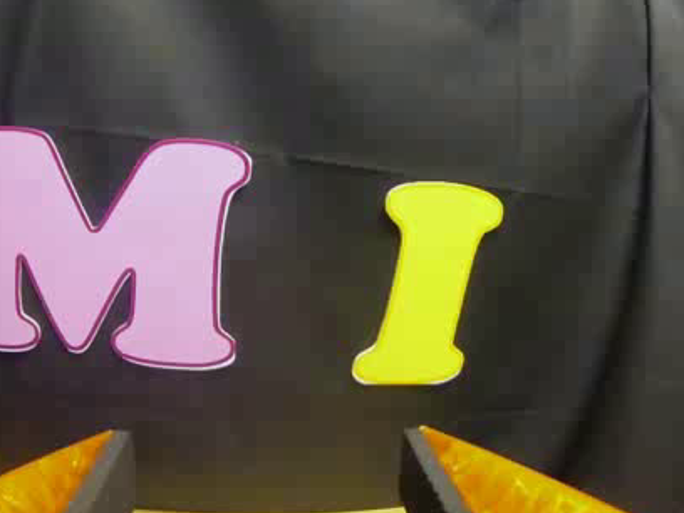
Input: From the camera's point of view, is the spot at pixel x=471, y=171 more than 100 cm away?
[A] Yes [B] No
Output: B
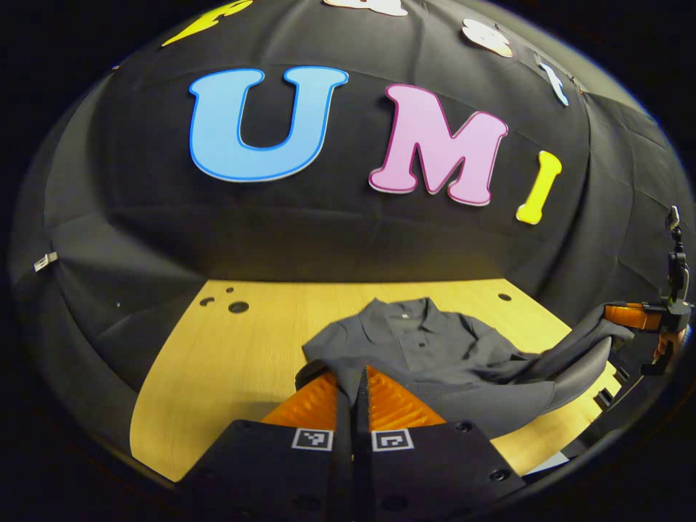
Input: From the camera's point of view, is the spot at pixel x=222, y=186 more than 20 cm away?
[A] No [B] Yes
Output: B
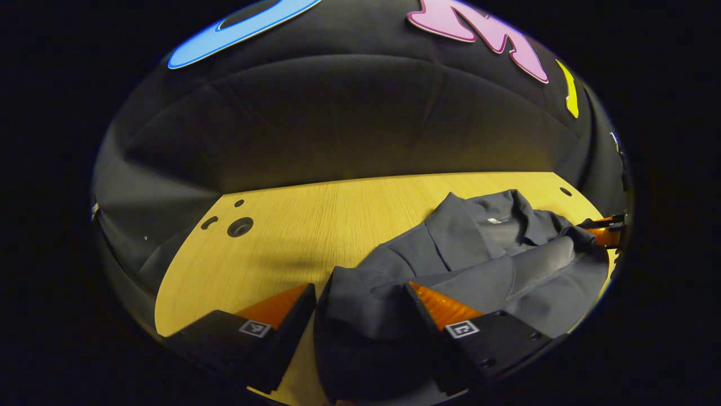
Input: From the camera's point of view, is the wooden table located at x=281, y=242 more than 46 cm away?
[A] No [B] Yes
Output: A
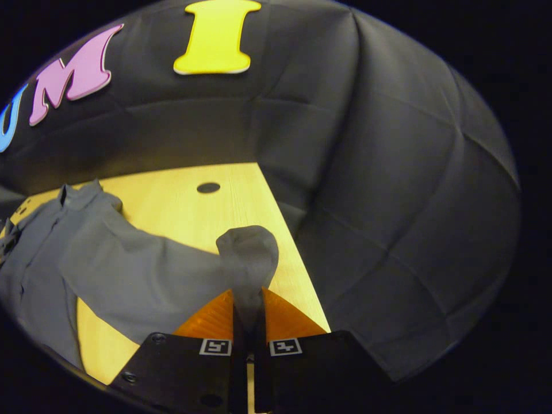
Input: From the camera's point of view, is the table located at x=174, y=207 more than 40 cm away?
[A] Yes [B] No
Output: B
